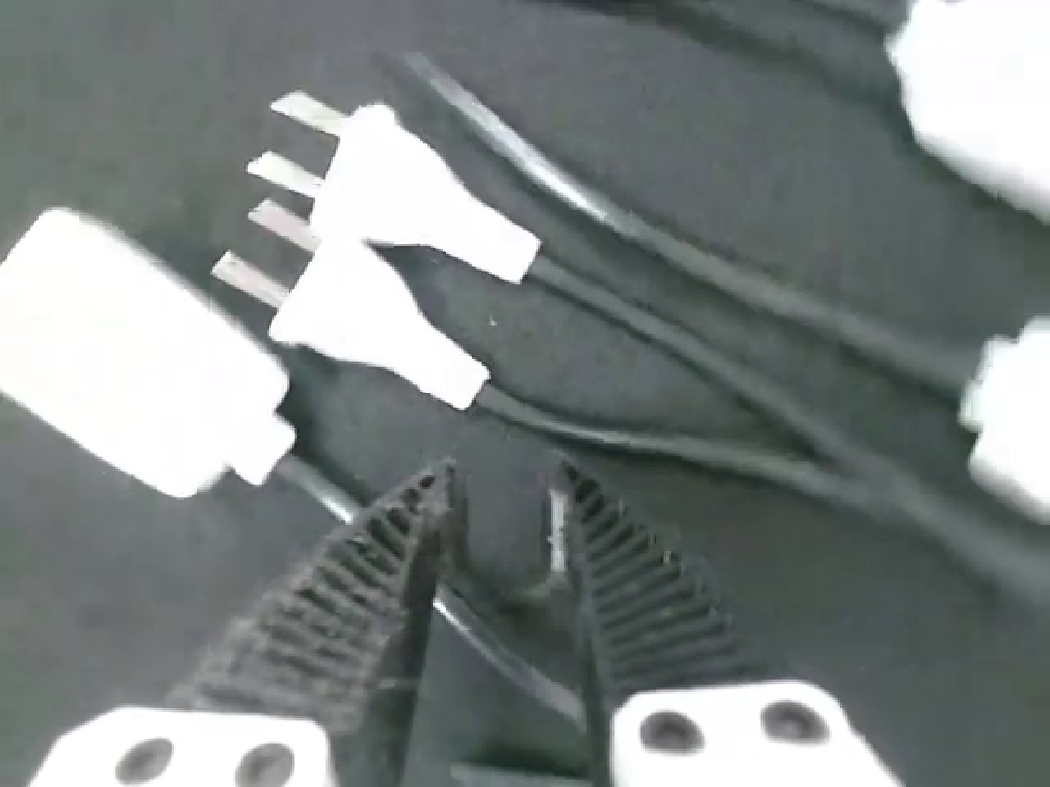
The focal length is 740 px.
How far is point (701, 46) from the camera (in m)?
0.146
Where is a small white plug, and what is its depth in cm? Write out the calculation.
Pixel: (1008, 394)
Edges: (1004, 338), (1004, 499)
Size in pixels = 499 − 338 = 161 px
Actual size ≈ 3.2 cm
Depth = focal length × actual size / size in pixels = 740 × 3.2 / 161 = 14.7 cm
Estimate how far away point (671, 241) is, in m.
0.145
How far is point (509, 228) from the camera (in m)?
0.142
